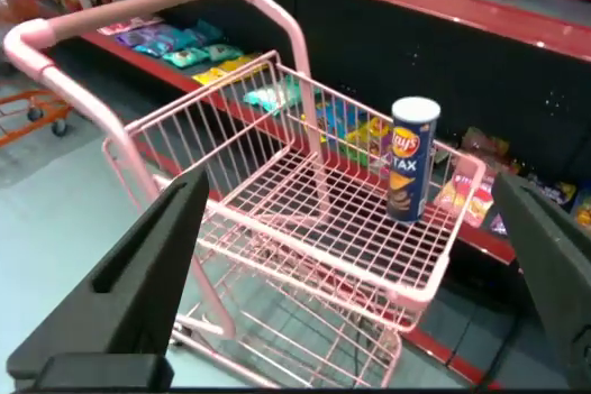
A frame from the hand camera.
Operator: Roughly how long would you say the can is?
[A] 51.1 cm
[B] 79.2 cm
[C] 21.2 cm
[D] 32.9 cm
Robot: [C]
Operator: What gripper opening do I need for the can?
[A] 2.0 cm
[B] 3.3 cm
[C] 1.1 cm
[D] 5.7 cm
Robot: [D]
